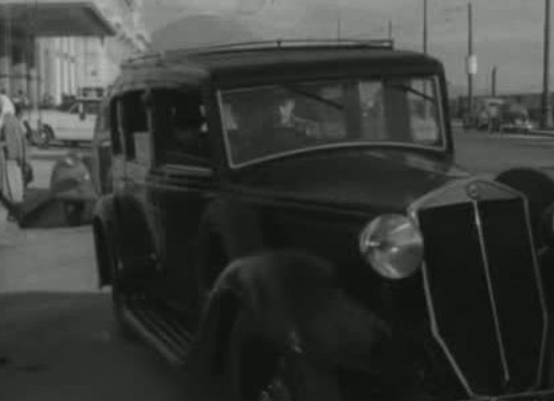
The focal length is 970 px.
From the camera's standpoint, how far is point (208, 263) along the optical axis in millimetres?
4941

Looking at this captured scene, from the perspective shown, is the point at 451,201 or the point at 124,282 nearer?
the point at 451,201

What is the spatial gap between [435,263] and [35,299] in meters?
4.96

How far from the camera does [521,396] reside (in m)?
3.56

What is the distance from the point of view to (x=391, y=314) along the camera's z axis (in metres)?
3.84

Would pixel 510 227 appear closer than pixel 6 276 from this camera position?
Yes

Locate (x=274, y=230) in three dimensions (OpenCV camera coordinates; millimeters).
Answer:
(-12, 134, 4393)

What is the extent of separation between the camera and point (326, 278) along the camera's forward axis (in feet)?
12.2

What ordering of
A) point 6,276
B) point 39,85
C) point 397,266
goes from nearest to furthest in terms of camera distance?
1. point 397,266
2. point 6,276
3. point 39,85

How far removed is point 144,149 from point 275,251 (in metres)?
2.33

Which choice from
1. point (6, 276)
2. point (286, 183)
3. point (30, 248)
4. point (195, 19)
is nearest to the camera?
point (286, 183)

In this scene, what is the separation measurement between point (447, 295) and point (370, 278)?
0.32 metres

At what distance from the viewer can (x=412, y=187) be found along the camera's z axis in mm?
4068

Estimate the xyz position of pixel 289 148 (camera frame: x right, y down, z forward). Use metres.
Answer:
(0.06, -0.26, 4.80)

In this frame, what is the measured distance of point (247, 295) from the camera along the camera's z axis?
3.80 m

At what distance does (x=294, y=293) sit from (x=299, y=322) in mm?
139

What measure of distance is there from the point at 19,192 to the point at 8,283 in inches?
141

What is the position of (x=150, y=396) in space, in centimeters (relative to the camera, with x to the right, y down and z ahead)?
(-69, 107, 531)

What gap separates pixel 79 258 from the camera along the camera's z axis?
10102mm

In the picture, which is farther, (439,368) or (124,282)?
(124,282)

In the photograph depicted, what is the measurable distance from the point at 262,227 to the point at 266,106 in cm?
74

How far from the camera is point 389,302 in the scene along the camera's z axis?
384 cm

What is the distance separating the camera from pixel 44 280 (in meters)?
8.82
